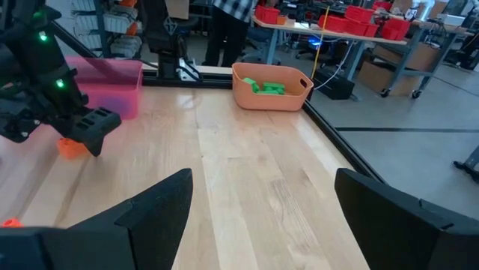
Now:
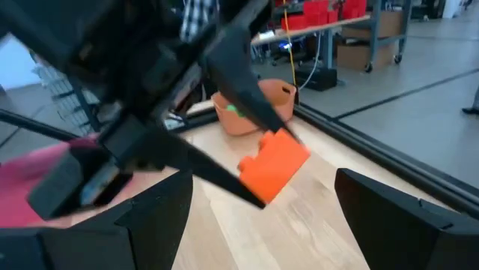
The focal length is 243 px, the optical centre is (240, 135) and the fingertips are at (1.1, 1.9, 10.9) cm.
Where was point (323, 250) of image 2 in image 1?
[288, 227]
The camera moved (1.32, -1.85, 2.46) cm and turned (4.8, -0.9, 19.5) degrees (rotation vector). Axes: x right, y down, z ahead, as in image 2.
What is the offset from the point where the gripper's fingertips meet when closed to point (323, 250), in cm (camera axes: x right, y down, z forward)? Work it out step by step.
Same point in image 1: (288, 227)
Lens distortion: small
Without the rotation = (288, 227) rotated by (-4.8, 0.9, -19.5) degrees = (326, 228)
Disparity in y = 228 - 250 = -22 px
Pixels from centre = 228 - 135 = 93 px
Depth = (focal length * move down - pixels from centre * move ahead) / disparity = (243 * (-1.85) - 93 * 2.46) / (-22) = (-449.55 - 228.78) / (-22) = -678.33 / (-22) = 30.8 cm
Right of the camera = (x - centre x) * depth / focal length = (323 - 240) * 30.8 / 243 = 10.5 cm
Down from the camera = (y - centre y) * depth / focal length = (250 - 135) * 30.8 / 243 = 14.6 cm
From the fingertips = (right, down, depth) - fingertips = (10.5, 14.6, 30.8) - (1.1, 1.9, 10.9) = (9.4, 12.7, 19.9) cm
Would closing now pinch that exact spot? no
